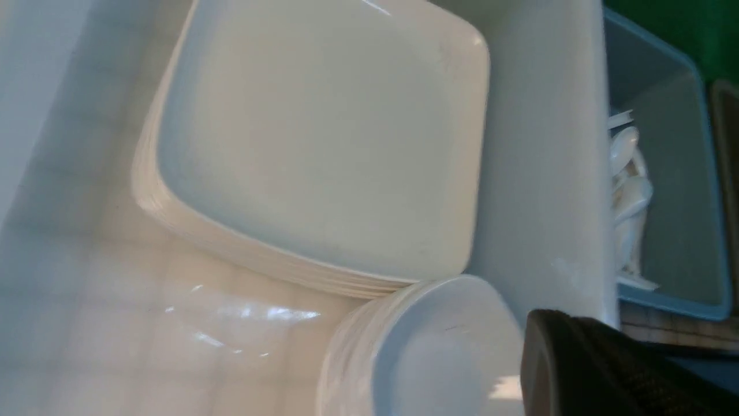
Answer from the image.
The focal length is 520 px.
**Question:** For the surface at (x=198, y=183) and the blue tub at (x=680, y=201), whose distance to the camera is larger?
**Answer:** the blue tub at (x=680, y=201)

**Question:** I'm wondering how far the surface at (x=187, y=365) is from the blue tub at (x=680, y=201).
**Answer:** 52.8 centimetres

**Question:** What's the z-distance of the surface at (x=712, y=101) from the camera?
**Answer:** 62.8 centimetres

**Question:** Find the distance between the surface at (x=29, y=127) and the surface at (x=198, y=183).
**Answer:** 11.9 centimetres

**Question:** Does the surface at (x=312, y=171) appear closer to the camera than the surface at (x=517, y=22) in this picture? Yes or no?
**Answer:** yes

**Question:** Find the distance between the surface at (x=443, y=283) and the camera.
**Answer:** 33.5 centimetres

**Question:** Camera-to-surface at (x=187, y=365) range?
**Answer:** 35.2 centimetres

